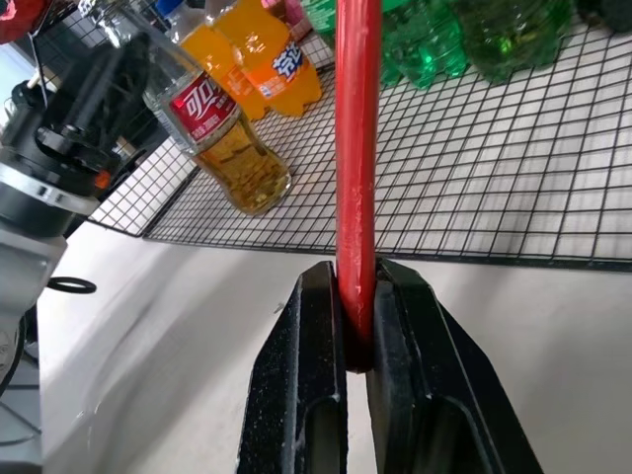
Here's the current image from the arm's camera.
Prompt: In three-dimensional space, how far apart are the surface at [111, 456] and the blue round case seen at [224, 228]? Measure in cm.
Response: I can't find the blue round case in this picture.

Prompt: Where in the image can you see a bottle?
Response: [222, 132]

